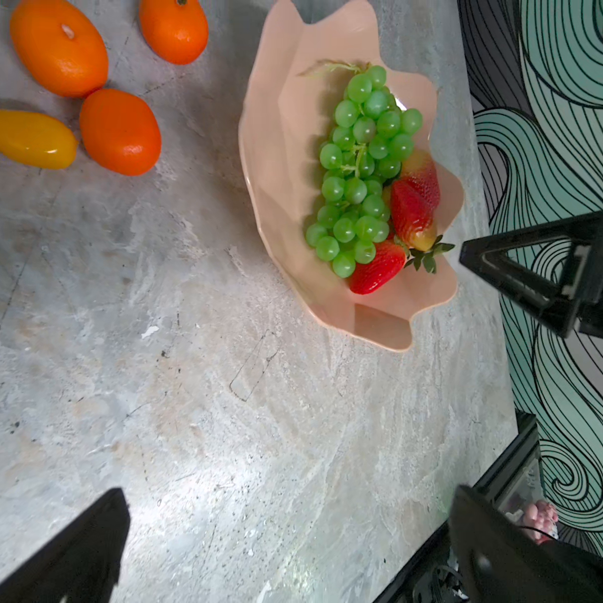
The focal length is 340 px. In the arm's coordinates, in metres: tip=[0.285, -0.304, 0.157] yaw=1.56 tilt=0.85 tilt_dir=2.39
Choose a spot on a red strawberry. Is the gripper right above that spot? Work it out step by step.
Red strawberry: at (376, 273)
Spot straight below the gripper: (146, 418)
Offset right in the image: about 0.162 m
Offset up in the image: about 0.099 m
Image right, in the arm's axes = (cos(yaw), sin(yaw)) = (cos(1.56), sin(1.56)) = (0.011, 1.000)
Image up, in the arm's axes = (-sin(yaw), cos(yaw)) = (-1.000, 0.011)
Move = offset right * image right + offset up * image up = 0.162 * (0.011, 1.000) + 0.099 * (-1.000, 0.011) = (-0.097, 0.163) m
Target = tip + move = (0.285, -0.304) + (-0.097, 0.163) = (0.188, -0.141) m
Length of the move = sqrt((-0.097)^2 + 0.163^2) = 0.190 m
Lined up (within 0.02 m)? 0.190 >= 0.02, so no
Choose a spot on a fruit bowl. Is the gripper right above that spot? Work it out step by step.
Fruit bowl: at (292, 97)
Spot straight below the gripper: (146, 418)
Offset right in the image: about 0.090 m
Offset up in the image: about 0.224 m
Image right, in the arm's axes = (cos(yaw), sin(yaw)) = (cos(1.56), sin(1.56)) = (0.011, 1.000)
Image up, in the arm's axes = (-sin(yaw), cos(yaw)) = (-1.000, 0.011)
Move = offset right * image right + offset up * image up = 0.090 * (0.011, 1.000) + 0.224 * (-1.000, 0.011) = (-0.223, 0.092) m
Target = tip + move = (0.285, -0.304) + (-0.223, 0.092) = (0.062, -0.212) m
Length of the move = sqrt((-0.223)^2 + 0.092^2) = 0.241 m
Lined up (within 0.02 m)? 0.241 >= 0.02, so no
